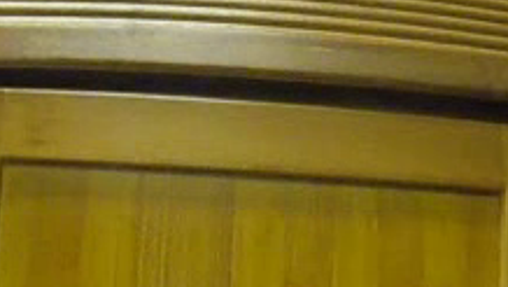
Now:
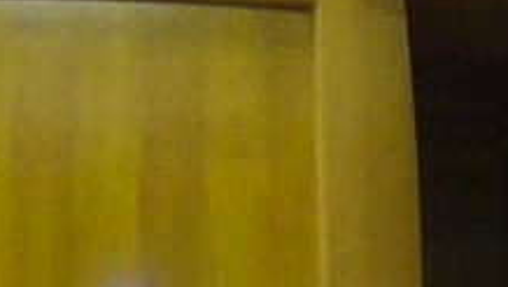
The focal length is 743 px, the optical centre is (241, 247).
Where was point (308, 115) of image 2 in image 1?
[496, 279]
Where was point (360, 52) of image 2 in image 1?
out of view
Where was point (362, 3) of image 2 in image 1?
out of view
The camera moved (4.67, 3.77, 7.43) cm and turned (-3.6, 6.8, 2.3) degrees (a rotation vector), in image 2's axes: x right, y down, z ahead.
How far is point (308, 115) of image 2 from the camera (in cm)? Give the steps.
In image 1: (496, 279)
Lens distortion: too large to triangulate
Depth ≈ 21.9 cm
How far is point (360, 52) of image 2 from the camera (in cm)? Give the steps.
In image 1: out of view, so can't triangulate
Depth ≈ 22.4 cm
